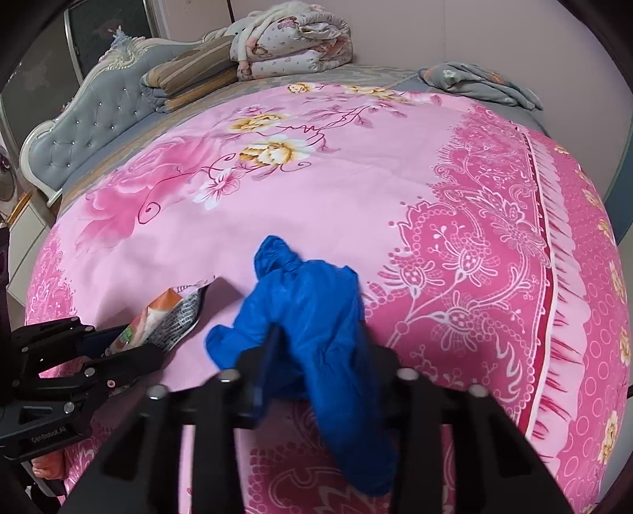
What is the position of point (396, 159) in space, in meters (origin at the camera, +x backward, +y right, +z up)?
(-0.225, 0.083, 0.115)

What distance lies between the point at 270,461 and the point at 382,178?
22.5 cm

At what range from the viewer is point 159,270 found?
179mm

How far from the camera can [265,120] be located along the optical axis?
0.350 metres

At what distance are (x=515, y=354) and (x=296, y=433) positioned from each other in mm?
130

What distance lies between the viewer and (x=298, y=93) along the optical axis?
469mm

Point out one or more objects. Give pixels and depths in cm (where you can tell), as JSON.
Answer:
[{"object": "grey tufted headboard", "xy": [99, 107]}, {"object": "glove", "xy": [313, 293], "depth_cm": 12.0}, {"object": "packet", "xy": [170, 316], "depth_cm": 12.3}]

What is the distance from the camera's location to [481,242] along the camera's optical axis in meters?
0.149

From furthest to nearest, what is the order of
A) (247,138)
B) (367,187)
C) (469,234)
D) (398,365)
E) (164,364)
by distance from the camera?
1. (247,138)
2. (367,187)
3. (469,234)
4. (164,364)
5. (398,365)

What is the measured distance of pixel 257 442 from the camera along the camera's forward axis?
0.311ft

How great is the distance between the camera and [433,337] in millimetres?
120

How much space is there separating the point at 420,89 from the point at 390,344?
0.894 metres

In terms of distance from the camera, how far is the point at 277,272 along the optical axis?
5.17 inches

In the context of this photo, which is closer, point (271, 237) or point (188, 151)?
point (271, 237)

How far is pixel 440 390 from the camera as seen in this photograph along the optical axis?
0.214 feet

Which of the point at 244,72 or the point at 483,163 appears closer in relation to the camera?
the point at 483,163

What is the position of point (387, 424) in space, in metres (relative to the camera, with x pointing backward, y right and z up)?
(-0.064, 0.022, -0.049)

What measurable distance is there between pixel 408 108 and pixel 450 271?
1.157ft
